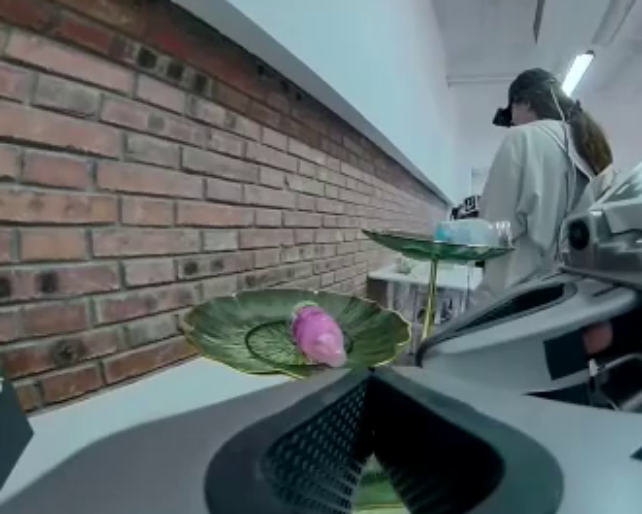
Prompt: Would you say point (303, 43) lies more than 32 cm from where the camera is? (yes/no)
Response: Yes.

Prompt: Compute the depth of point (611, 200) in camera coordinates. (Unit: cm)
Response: 11.5

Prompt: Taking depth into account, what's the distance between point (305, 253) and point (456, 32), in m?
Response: 2.960

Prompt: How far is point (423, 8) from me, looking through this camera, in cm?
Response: 166.3

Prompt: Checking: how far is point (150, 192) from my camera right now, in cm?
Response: 53.6

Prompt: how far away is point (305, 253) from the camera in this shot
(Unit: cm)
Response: 103.1

